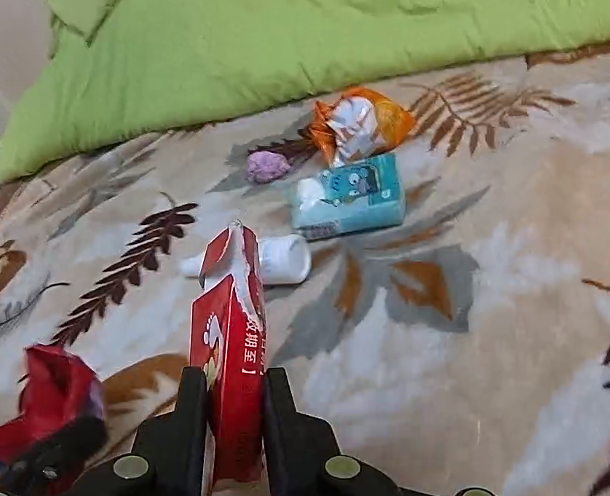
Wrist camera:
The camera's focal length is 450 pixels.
Need depth of the surface at (431, 205) from the camera. (Unit: centimeters) Number only.
28.9

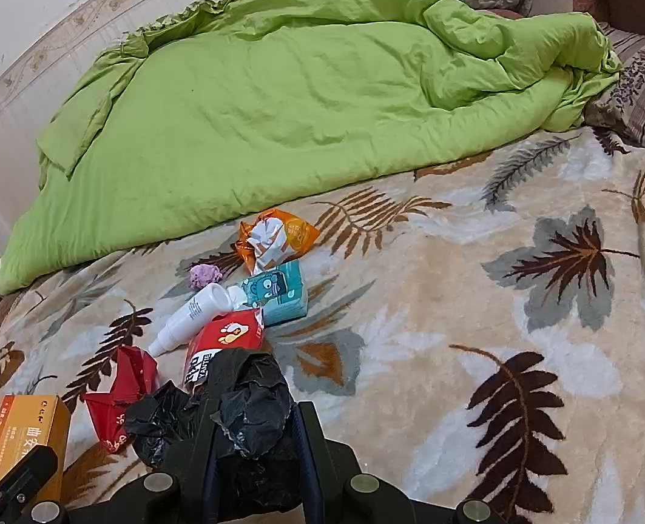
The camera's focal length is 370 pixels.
Need depth of the surface at (358, 382) from the camera. (Unit: centimeters) Number only.
22.8

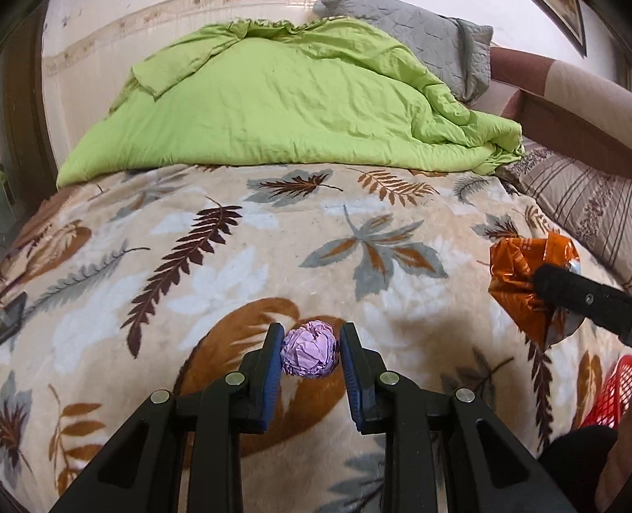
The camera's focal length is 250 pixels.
Need depth of the surface at (212, 115) from the camera. (Unit: centimeters) Number only.
43.0

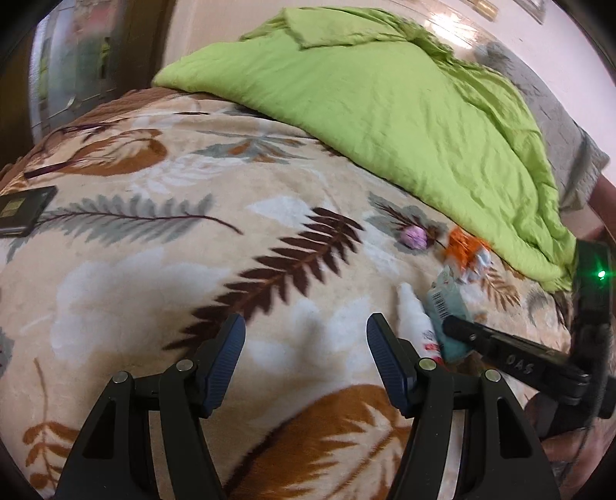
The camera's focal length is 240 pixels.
Need depth of the surface at (262, 160) from the camera. (Unit: centimeters) Number only.
27.7

